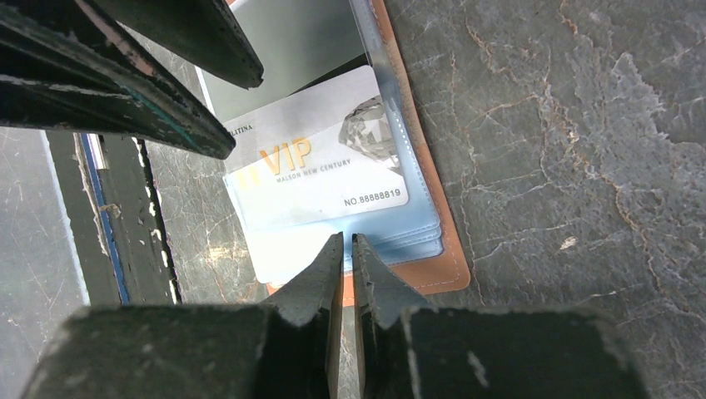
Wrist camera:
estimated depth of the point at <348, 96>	14.0 cm
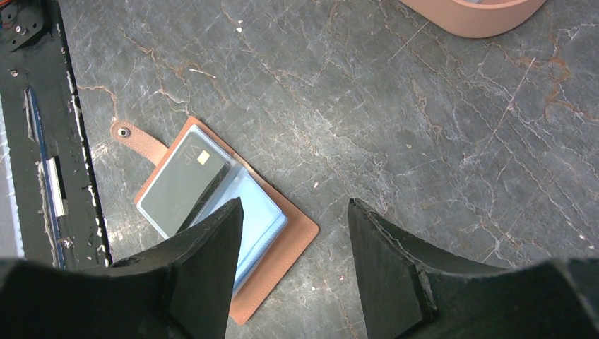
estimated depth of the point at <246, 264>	22.0 cm
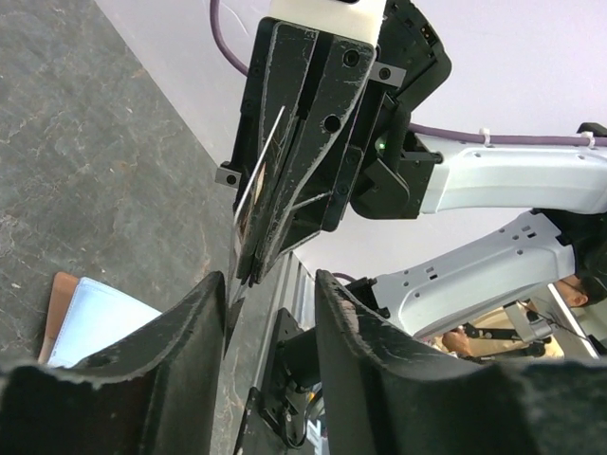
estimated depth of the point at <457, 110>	66.6 cm
